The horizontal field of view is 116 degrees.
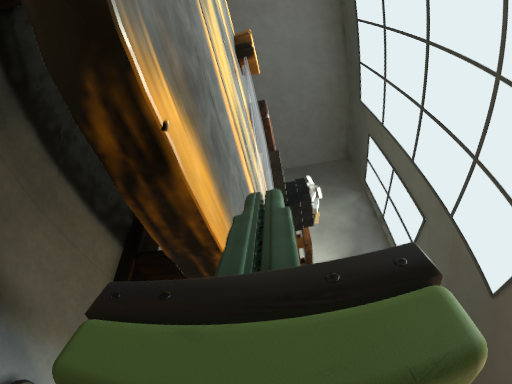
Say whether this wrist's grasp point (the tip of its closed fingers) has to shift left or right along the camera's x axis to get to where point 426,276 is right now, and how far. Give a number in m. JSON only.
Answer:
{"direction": "right", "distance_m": 0.037}

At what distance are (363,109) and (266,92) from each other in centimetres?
252.5

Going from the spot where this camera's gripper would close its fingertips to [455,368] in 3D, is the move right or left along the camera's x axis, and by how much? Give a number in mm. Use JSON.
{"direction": "right", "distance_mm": 30}

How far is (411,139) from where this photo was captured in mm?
3556

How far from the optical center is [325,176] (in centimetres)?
736.6

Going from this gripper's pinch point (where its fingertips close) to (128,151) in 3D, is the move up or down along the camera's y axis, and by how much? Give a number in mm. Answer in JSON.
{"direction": "up", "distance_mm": 48}

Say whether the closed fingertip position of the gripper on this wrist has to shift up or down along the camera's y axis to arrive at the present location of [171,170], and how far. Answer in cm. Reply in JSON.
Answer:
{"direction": "up", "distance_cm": 3.0}

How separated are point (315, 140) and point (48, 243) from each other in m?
7.314

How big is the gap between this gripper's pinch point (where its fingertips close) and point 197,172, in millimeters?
112

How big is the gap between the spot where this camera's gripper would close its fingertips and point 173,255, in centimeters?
19.5

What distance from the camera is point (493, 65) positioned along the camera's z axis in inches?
55.49

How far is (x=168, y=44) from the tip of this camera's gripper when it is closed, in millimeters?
196

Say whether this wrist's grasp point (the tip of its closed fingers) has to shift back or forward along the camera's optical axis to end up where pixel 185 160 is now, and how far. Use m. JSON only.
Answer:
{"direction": "forward", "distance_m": 0.051}

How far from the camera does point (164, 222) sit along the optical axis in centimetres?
27.5

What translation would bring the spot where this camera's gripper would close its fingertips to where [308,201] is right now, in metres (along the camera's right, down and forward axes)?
(0.283, 0.042, 1.192)

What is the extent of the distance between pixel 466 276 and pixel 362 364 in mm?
3782

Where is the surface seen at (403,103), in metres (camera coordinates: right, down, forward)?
(2.457, -1.474, 3.527)

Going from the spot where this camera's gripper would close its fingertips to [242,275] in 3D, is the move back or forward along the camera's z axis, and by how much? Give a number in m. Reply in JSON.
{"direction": "back", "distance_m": 0.111}

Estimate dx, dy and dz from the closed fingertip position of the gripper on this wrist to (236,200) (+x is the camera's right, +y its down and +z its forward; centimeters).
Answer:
(-4.3, 0.5, 26.7)

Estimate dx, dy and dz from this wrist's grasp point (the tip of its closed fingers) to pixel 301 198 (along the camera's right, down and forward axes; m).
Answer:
(0.245, 0.026, 1.199)
